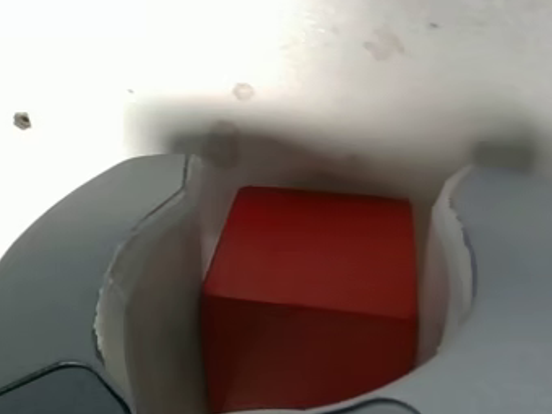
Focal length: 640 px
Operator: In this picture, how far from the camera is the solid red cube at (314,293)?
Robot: It's about 4.5 in away.
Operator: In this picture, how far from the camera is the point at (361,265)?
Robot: It's about 4.8 in away.
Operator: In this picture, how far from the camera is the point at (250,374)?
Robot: It's about 4.7 in away.
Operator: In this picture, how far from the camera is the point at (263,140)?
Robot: It's about 5.5 in away.
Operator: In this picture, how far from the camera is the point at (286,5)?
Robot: It's about 4.9 in away.
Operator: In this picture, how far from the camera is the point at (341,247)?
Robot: It's about 4.9 in away.
